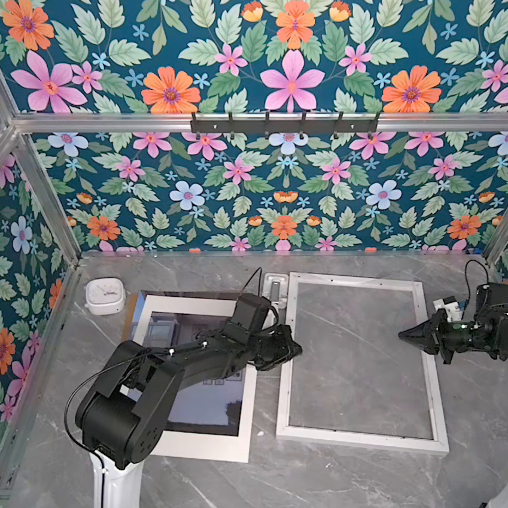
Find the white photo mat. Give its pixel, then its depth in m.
(228, 449), 0.901 m
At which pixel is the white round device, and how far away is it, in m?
(105, 295), 1.089 m
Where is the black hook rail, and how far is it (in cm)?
(230, 126), 93.8 cm
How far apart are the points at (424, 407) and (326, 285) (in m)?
0.38
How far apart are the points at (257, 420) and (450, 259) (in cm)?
71.4
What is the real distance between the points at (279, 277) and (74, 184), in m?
0.56
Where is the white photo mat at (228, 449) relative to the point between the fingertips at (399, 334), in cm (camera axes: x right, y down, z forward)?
-36.5, 23.1, -4.7
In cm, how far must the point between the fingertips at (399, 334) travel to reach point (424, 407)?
16.2
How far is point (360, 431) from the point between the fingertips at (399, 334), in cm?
22.2
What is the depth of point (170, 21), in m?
0.80
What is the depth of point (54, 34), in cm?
82.0
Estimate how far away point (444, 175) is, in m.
1.07
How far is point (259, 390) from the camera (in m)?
0.96
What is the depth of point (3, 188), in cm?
95.3
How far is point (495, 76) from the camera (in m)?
0.89
